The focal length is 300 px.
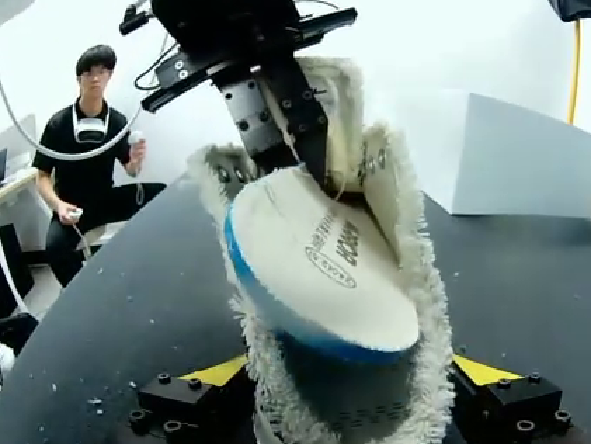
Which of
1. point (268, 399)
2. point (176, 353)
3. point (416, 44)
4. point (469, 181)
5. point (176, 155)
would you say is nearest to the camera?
point (268, 399)

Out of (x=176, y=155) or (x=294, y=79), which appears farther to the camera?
(x=176, y=155)

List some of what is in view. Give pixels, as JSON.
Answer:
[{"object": "shoe", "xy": [351, 432]}, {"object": "insole", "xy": [324, 263]}]

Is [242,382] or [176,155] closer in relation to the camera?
[242,382]

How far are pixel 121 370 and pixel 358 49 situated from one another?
158.3cm

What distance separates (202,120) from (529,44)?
1.827 metres

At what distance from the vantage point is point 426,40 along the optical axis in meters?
1.225

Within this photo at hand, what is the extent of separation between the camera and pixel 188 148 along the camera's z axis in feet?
5.001

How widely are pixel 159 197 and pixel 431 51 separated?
148.8 centimetres

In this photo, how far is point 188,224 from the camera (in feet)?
0.975

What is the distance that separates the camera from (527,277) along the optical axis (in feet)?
0.605

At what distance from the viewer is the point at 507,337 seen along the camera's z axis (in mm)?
131

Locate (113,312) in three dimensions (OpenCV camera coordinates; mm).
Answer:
(-130, 56, 171)

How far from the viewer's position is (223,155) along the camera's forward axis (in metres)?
0.151

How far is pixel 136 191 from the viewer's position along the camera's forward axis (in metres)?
1.308

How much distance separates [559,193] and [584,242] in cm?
9.0

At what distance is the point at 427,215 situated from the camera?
300 mm

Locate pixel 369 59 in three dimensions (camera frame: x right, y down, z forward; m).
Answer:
(0.340, -0.847, 1.334)
